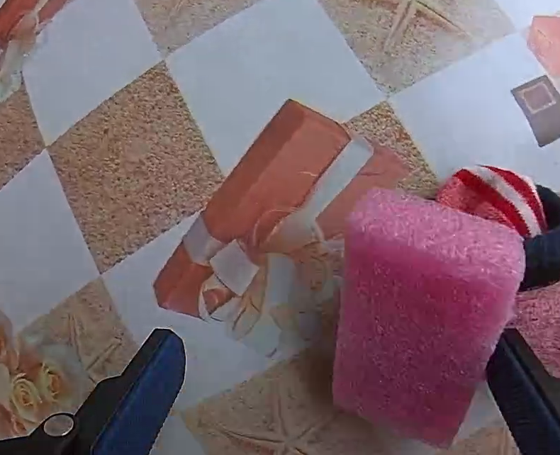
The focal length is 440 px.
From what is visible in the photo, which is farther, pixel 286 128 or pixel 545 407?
pixel 286 128

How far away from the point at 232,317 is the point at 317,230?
0.045m

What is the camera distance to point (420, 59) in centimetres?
15.1

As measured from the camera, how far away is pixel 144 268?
0.166 m

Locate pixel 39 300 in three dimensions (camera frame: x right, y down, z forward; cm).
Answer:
(-11.0, 3.3, 17.5)

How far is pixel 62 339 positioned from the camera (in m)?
0.172

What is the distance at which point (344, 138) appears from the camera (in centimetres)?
15.5

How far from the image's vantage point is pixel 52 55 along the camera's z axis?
177 mm

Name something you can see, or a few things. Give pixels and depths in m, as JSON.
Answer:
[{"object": "pink foam sponge", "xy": [427, 310], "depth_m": 0.103}]

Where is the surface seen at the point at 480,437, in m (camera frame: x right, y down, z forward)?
(0.076, 0.084, 0.143)

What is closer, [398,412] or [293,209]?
[398,412]

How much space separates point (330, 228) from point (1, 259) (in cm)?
15.6

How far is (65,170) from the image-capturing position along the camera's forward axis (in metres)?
0.173

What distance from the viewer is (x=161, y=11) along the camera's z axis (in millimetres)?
168

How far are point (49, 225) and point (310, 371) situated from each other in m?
0.126

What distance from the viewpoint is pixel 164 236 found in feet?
0.542

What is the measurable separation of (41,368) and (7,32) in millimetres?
170

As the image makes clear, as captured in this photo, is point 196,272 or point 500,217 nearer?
point 500,217
